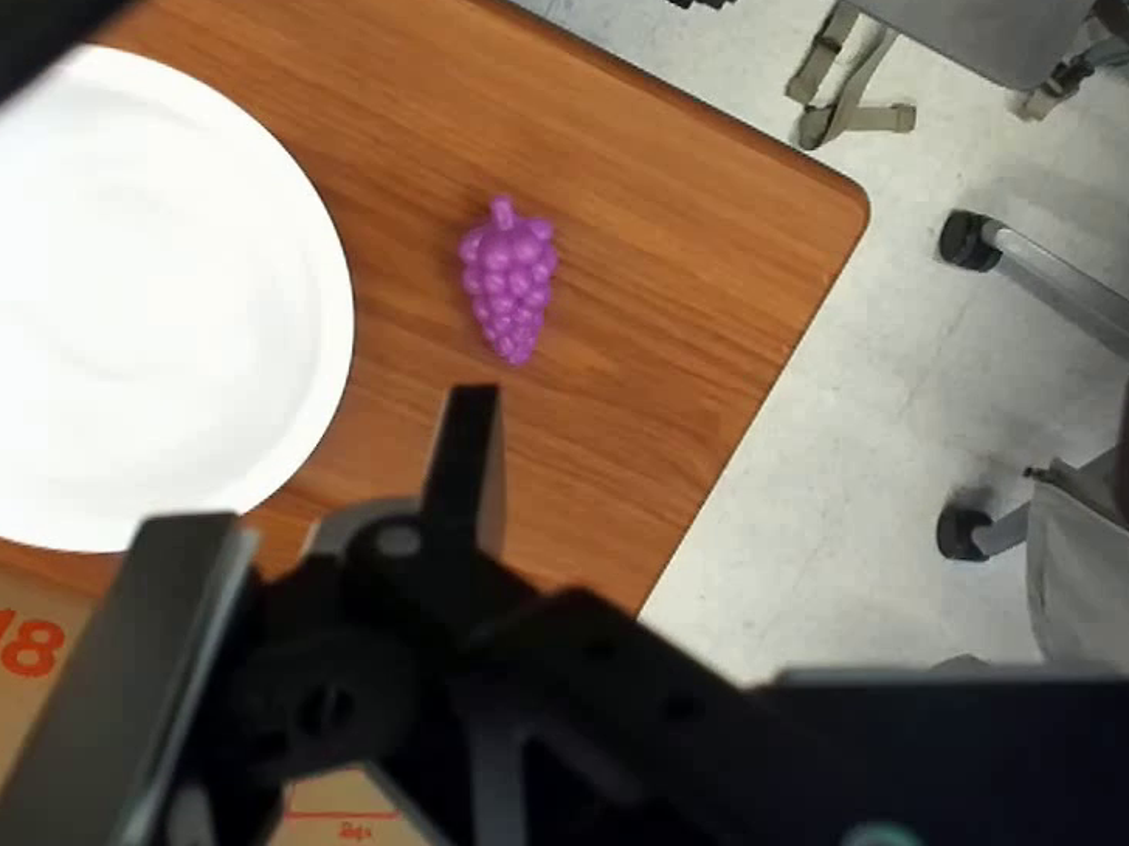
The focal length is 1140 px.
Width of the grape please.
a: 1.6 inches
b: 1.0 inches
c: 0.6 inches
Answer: a
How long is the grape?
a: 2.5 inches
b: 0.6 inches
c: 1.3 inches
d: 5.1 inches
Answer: a
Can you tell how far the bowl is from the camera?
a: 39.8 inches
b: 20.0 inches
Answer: b
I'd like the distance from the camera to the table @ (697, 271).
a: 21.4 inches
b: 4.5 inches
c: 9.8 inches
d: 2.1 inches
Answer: a
